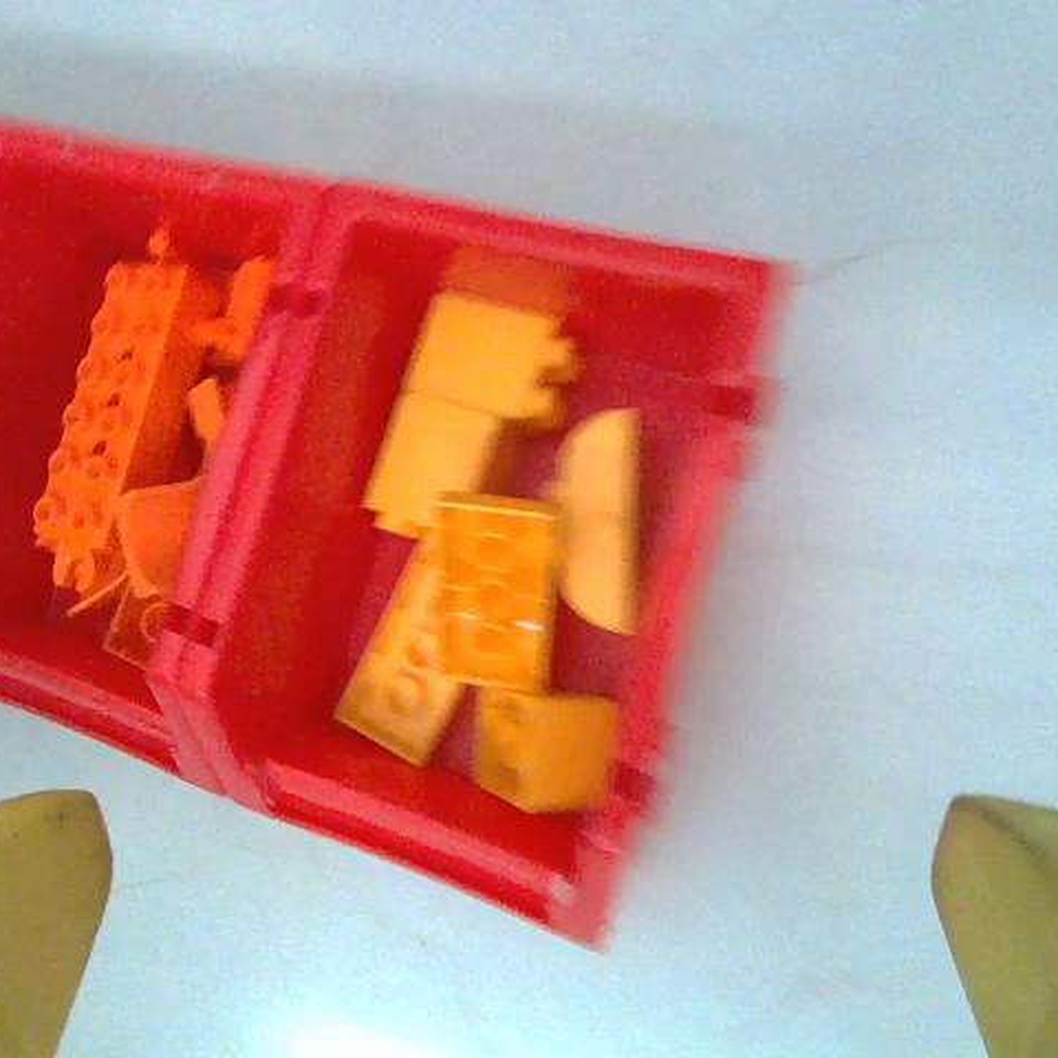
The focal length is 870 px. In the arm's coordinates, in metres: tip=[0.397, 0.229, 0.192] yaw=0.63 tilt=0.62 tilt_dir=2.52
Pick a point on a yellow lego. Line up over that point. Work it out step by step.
Yellow lego: at (543, 754)
Spot straight below the gripper: (624, 734)
Offset right in the picture: about -0.028 m
Offset up in the picture: about -0.012 m
Picture right, in the arm's axes = (cos(yaw), sin(yaw)) = (cos(0.63), sin(0.63)) = (0.808, 0.589)
Picture up, in the arm's axes = (-sin(yaw), cos(yaw)) = (-0.589, 0.808)
Move = offset right * picture right + offset up * picture up = -0.028 * (0.808, 0.589) + (-0.012) * (-0.589, 0.808) = (-0.016, -0.026) m
New position = tip + move = (0.397, 0.229) + (-0.016, -0.026) = (0.381, 0.203) m
Length of the move = sqrt((-0.016)^2 + (-0.026)^2) = 0.031 m
Lined up before moving (within 0.02 m)? 0.031 >= 0.02, so no
